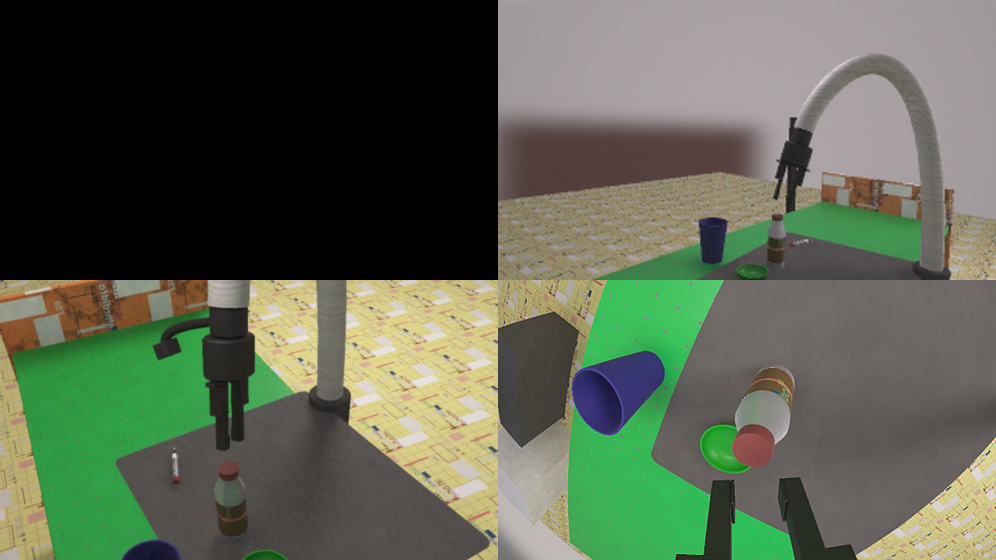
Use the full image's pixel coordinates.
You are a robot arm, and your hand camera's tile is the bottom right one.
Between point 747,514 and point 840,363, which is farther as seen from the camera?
point 747,514

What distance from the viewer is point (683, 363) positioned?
314 mm

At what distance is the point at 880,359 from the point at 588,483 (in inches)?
25.47

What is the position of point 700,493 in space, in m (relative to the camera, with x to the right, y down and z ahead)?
(-0.082, 0.129, 0.427)

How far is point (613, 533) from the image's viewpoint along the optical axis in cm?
62.2

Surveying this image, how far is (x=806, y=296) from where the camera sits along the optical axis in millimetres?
243

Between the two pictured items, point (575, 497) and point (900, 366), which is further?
point (575, 497)

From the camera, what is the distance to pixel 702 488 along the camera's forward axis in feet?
1.373

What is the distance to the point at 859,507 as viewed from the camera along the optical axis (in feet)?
1.206

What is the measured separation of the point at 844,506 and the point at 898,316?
0.293 m

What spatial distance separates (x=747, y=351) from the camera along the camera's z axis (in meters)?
0.288

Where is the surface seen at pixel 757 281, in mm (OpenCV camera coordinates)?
(11, -151, 246)

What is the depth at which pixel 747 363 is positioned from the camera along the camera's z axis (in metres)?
0.295

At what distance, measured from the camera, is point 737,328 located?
277 millimetres

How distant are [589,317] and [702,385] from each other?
47.06 inches

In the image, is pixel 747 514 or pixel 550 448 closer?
pixel 747 514

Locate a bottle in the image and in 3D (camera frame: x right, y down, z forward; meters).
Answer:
[763, 415], at (0.013, -0.003, 0.193)

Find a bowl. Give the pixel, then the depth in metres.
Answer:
(721, 448), 0.361 metres

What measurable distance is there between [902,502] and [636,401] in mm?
420

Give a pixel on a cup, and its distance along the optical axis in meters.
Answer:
(627,384), 0.240 meters
